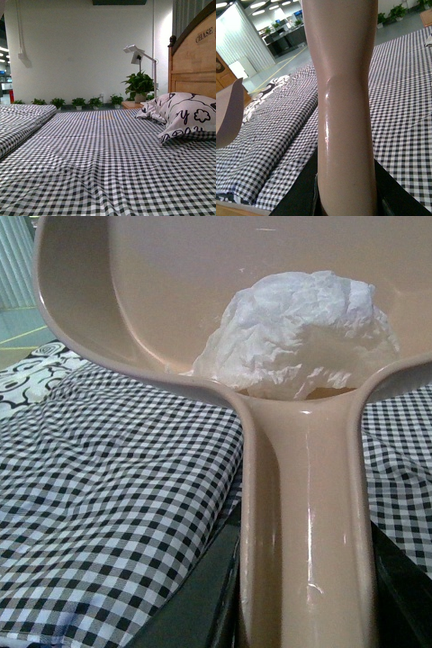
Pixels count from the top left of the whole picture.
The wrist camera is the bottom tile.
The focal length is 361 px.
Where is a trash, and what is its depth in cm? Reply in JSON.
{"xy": [296, 329], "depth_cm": 11.4}
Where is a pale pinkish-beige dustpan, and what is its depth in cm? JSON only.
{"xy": [156, 288], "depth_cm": 19.2}
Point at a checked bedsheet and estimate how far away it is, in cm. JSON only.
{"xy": [84, 514], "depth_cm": 44.1}
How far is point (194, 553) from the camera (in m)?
0.41
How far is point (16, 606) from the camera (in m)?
0.30
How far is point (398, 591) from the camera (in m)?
0.07
